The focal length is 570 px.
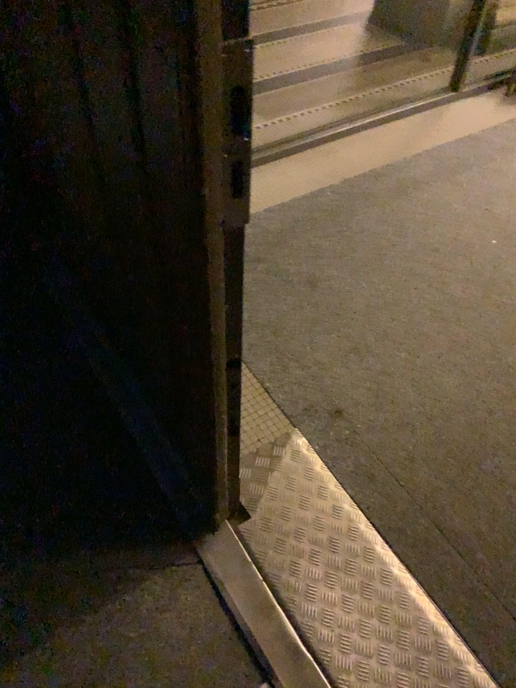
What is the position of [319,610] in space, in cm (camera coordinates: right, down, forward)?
(14, 61, 126)

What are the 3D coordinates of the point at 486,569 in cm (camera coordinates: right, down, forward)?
(55, 56, 138)

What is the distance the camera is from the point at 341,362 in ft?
5.83

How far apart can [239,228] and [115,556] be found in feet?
2.98

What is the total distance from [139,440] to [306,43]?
9.07 feet

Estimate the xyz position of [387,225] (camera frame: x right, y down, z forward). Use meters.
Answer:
(0.51, -0.44, 2.24)

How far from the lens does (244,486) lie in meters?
1.46

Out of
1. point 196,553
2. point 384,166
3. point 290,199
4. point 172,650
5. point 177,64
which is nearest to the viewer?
point 177,64

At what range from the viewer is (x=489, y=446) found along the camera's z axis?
5.24 ft

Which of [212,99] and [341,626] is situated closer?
[212,99]

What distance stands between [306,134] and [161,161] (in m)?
2.14

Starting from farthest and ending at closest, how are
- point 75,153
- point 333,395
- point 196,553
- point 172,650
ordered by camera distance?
point 333,395 > point 196,553 > point 172,650 > point 75,153

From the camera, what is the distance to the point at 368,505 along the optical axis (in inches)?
57.6

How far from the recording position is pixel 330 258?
82.7 inches

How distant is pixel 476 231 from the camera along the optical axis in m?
2.23

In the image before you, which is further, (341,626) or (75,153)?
(341,626)

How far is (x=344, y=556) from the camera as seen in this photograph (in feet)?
4.46

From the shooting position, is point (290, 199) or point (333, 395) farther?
point (290, 199)

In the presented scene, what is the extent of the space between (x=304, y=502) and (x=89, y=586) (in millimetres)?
541

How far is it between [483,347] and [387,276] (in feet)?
1.37

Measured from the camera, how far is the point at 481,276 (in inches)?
81.2

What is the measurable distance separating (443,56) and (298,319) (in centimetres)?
234

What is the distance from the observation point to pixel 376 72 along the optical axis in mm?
3172
